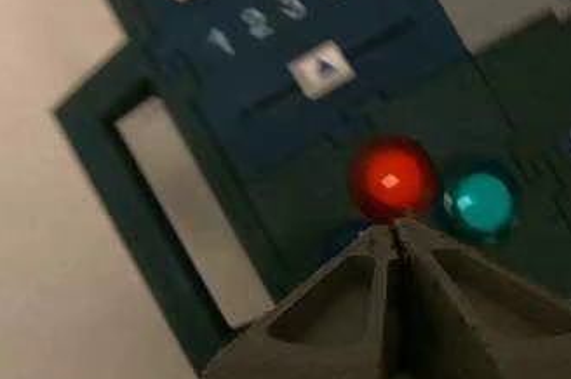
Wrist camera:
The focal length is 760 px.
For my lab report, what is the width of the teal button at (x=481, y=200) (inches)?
Around 1.0 inches
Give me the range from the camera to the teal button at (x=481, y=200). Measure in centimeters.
Around 27.6 centimeters
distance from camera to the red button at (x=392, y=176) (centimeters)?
Around 27.3 centimeters
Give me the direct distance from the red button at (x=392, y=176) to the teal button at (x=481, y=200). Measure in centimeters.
Around 3.4 centimeters
